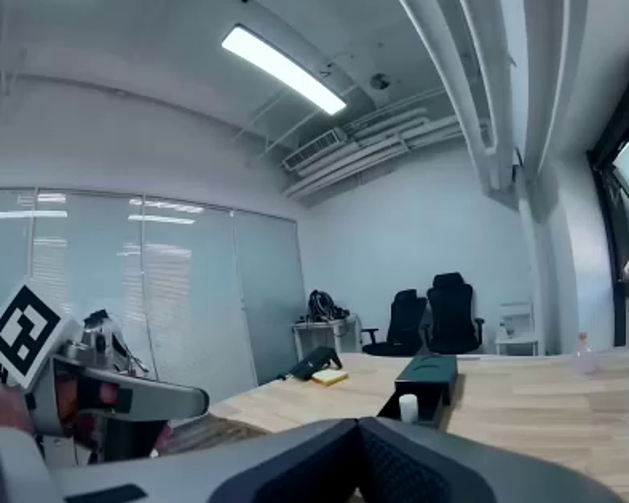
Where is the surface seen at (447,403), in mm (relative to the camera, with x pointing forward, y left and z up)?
(469, -331, -378)

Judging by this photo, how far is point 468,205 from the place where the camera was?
98.76 inches

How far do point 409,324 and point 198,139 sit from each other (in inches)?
139.15

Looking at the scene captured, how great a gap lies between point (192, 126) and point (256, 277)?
216.6 centimetres

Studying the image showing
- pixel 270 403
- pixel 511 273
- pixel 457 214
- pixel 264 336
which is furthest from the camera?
pixel 264 336

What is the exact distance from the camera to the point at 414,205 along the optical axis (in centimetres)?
295.4

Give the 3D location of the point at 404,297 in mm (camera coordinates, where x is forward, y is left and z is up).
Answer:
(2775, -1101, -550)

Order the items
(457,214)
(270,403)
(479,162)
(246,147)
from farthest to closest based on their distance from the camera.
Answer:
1. (246,147)
2. (457,214)
3. (479,162)
4. (270,403)

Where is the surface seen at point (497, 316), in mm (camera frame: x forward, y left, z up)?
(2138, -2028, -666)

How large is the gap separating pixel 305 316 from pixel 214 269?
1.495 metres

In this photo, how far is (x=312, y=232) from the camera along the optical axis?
4016 mm

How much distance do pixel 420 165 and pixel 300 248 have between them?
2.201 m

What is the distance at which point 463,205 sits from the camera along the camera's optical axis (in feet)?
8.358

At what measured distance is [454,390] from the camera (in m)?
0.536

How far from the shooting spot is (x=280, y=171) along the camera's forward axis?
157.71 inches

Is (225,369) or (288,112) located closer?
(225,369)

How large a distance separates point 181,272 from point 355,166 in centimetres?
247.0

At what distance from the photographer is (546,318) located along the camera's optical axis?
1746 millimetres

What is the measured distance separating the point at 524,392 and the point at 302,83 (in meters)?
2.552

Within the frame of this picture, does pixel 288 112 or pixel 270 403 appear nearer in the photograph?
pixel 270 403

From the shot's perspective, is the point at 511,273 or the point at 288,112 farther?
the point at 288,112

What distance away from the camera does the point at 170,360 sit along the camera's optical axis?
2274 mm

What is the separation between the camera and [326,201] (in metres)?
3.907
